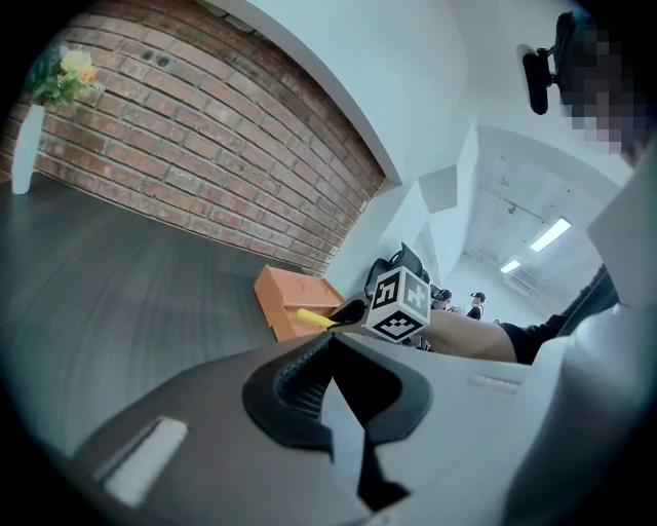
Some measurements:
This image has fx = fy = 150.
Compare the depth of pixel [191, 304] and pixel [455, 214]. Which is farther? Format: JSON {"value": "pixel [455, 214]"}
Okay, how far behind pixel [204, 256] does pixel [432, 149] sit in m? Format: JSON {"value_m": 0.276}
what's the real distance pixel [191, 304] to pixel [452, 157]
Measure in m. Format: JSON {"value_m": 1.116}
